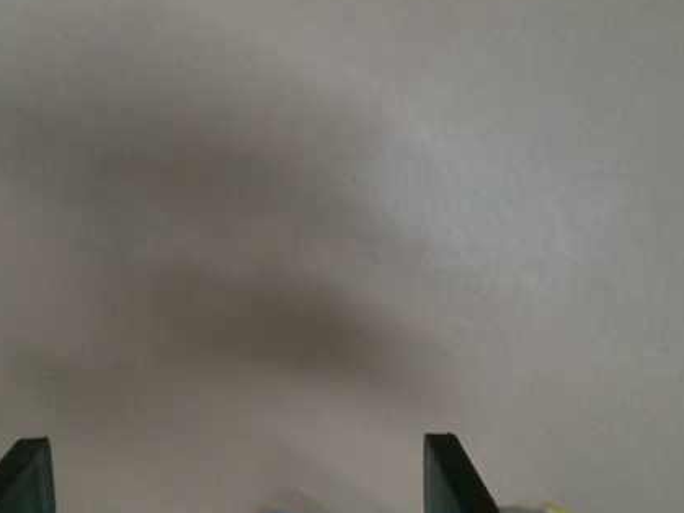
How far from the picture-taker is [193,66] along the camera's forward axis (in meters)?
0.20

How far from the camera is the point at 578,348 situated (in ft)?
0.73

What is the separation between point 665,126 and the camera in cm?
21.3

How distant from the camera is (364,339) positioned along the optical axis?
0.722 ft

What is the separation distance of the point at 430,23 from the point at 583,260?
0.09 m

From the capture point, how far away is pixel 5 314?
0.21 meters

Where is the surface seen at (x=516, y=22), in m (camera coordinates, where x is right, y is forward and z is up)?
(0.056, 0.206, 0.076)

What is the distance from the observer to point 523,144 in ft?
0.70

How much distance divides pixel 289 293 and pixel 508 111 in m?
0.09

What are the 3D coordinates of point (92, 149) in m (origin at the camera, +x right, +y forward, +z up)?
(-0.085, 0.206, 0.036)

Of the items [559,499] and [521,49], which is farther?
[559,499]

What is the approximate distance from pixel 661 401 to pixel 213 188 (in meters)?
0.17

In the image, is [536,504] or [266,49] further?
[536,504]

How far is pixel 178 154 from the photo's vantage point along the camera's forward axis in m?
0.21

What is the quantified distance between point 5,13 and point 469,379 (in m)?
0.20

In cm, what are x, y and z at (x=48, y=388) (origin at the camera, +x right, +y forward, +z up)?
(-10.4, 21.8, -4.7)

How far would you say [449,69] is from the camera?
207 millimetres

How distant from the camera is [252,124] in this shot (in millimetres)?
207

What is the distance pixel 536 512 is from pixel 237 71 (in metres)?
0.18

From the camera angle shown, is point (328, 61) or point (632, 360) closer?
point (328, 61)

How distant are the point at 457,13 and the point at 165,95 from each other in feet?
0.33
